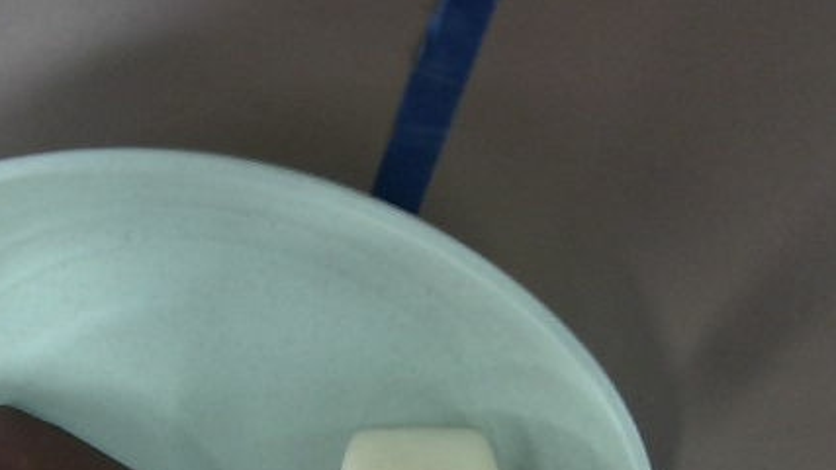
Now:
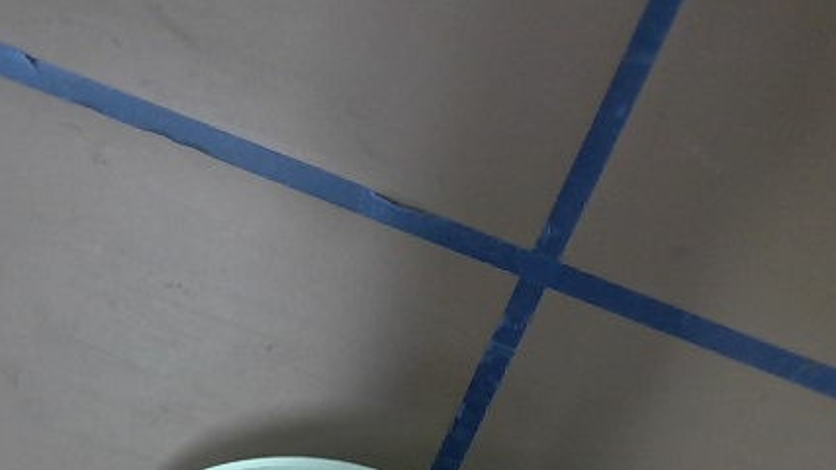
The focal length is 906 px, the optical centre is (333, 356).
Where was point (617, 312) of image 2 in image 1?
out of view
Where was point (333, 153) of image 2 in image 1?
out of view
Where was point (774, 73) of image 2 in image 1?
out of view
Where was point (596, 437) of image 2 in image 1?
[740, 44]
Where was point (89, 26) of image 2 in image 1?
out of view
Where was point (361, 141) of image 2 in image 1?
out of view
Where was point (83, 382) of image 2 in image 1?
out of view
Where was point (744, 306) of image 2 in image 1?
out of view
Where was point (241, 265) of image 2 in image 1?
out of view
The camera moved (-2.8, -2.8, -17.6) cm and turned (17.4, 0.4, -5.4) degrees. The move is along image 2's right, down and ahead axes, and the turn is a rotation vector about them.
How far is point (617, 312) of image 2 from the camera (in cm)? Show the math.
In image 1: out of view, so can't triangulate
Depth by eye ≈ 31.7 cm
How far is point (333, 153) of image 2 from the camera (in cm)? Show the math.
In image 1: out of view, so can't triangulate
Depth by eye ≈ 31.0 cm
